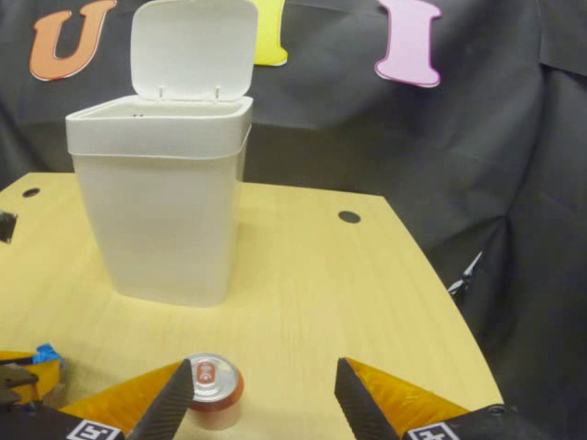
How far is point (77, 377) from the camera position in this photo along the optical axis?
0.748 ft

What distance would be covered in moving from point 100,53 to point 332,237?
798mm

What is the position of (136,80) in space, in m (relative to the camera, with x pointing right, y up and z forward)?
(-0.230, 0.247, 0.358)

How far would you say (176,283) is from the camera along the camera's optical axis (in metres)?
0.353

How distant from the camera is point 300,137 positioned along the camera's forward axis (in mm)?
697

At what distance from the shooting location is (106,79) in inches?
22.66

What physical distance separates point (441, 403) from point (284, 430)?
23.6 centimetres

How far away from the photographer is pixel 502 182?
0.695 m

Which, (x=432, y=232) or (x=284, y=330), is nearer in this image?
(x=284, y=330)

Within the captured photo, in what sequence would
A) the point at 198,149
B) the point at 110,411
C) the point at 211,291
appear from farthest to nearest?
1. the point at 211,291
2. the point at 198,149
3. the point at 110,411

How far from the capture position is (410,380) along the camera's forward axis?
31.2 centimetres

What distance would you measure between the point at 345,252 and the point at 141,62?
20.20 inches

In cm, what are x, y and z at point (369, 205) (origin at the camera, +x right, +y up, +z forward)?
(19.8, 4.4, 75.9)

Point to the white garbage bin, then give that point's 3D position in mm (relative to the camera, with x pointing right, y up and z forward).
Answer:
(159, 199), at (-137, 26, 283)

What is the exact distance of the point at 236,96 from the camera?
392mm

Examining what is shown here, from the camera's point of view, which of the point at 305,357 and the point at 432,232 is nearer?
the point at 305,357

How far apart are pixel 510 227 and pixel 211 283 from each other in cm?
83.9

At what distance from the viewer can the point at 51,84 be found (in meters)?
0.548
